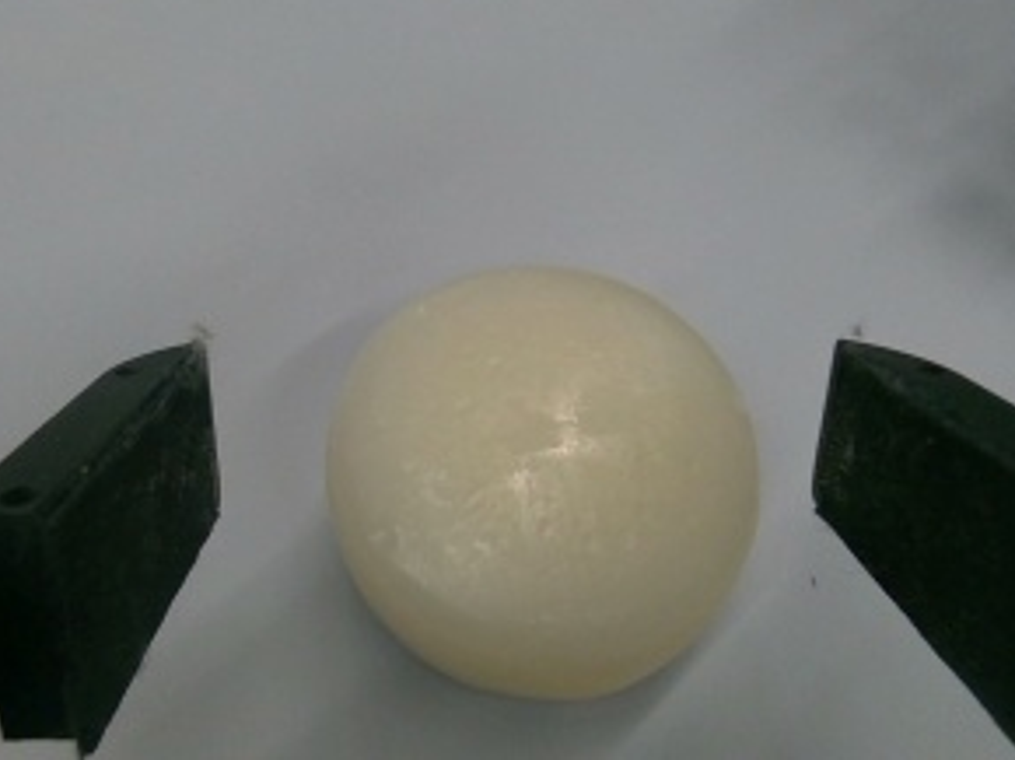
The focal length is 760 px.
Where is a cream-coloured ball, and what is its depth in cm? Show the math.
Position in the image: (544, 453)
Endpoints: (330, 485), (754, 485)
Size in pixels = 754 - 330 = 424 px
True size ≈ 6.3 cm
Distance from the camera = focal length × true size / size in pixels = 760 × 6.3 / 424 = 11.3 cm
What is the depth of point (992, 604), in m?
0.071
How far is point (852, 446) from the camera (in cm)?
8.9
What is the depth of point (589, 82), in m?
0.199
